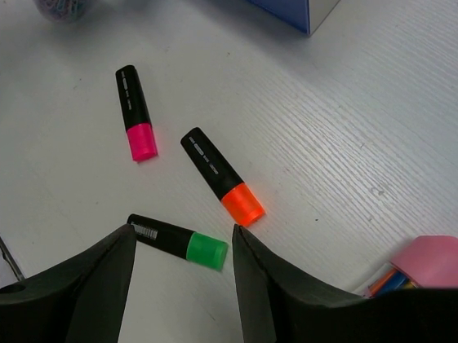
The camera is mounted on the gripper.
How far left or right should I steer the arm to line up with the lilac clip box near (304, 13)? Use inches. Roughly is fine. Answer in JSON. Positive means right.
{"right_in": 4}
How far left or right should I steer the arm to line up with the pink highlighter near (135, 116)? Use inches. Roughly is fine. Answer in JSON. Use signs: + is right.
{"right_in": -2}
How far left or right should I steer the arm to line up with the pink cap near (141, 139)? Use inches. Roughly is fine. Answer in JSON. Positive means right.
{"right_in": -2}
What distance along the pointing axis separates the jaws from the pink highlighter near (135, 116)? Use inches. Roughly is fine. Answer in JSON.
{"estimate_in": 7}
Figure out the distance from the fingertips to the orange highlighter near (226, 184). Use inches. Roughly is fine. Answer in JSON.
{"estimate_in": 5}
How far should I advance the hand so its fingertips are level with the lilac clip box near (304, 13)? Use inches. Roughly is fine. Answer in JSON.
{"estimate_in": 8}
